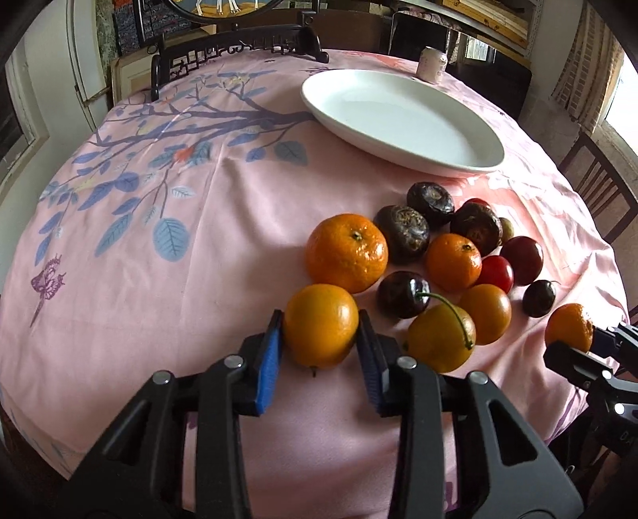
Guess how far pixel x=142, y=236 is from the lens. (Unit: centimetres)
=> 15.0 cm.
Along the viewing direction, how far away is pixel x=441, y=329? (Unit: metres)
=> 0.100 m.
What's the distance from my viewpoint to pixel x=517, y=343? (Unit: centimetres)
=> 12.0 cm.
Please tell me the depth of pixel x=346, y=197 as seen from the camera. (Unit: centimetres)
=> 18.3 cm.
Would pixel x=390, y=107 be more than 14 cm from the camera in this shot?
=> Yes.
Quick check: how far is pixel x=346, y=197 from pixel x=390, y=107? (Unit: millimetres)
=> 195 mm.
